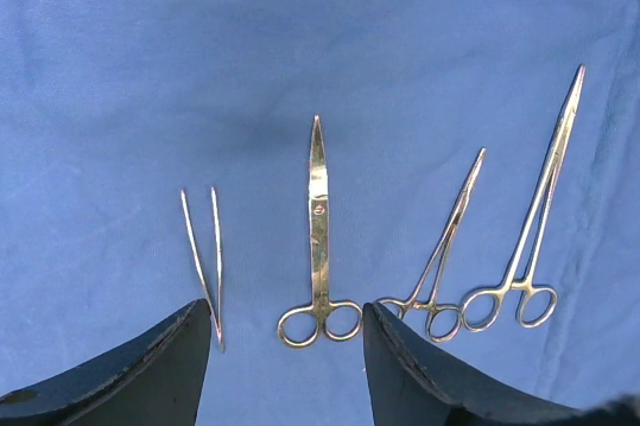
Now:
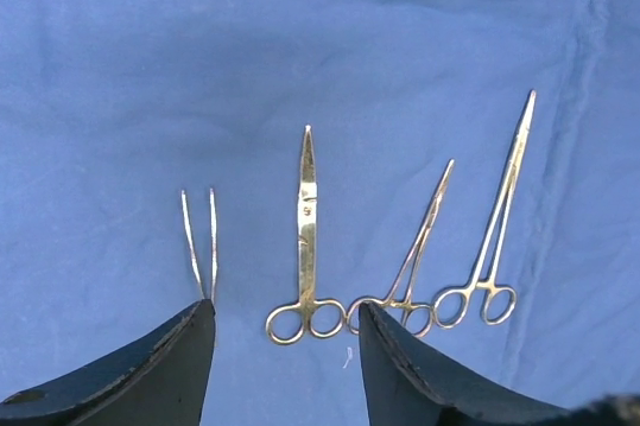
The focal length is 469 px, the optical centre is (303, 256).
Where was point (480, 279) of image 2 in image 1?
[515, 279]
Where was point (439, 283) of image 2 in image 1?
[469, 283]
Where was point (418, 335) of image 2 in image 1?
[444, 337]
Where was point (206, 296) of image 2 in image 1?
[209, 297]
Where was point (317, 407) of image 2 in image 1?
[335, 410]
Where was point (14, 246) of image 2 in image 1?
[14, 249]
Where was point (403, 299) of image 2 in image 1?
[427, 301]
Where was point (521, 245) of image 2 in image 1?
[564, 241]
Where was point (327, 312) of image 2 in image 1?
[343, 315]
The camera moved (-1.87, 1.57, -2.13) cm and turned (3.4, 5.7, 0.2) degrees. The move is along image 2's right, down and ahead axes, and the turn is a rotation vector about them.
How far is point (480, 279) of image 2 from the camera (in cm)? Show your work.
Match in image 1: (515, 279)
Lens distortion: small
With the camera's turn undone = (515, 279) rotated by (-3.4, -5.7, -0.2) degrees = (462, 305)
Shift in y = 305 - 279 = 26 px
Pixels from centre = 305 - 256 = 49 px
Depth = (focal length * move down - pixels from centre * move ahead) / shift = (469 * 1.57 - 49 * (-2.13)) / 26 = (736.33 - (-104.37)) / 26 = 840.7 / 26 = 32.3 cm
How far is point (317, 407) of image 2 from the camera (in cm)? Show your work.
Match in image 1: (335, 410)
Lens distortion: small
With the camera's turn undone = (335, 410) rotated by (-3.4, -5.7, -0.2) degrees = (289, 441)
Shift in y = 441 - 407 = 34 px
Pixels from centre = 441 - 256 = 185 px
Depth = (focal length * move down - pixels from centre * move ahead) / shift = (469 * 1.57 - 185 * (-2.13)) / 34 = (736.33 - (-394.05)) / 34 = 1130.38 / 34 = 33.2 cm
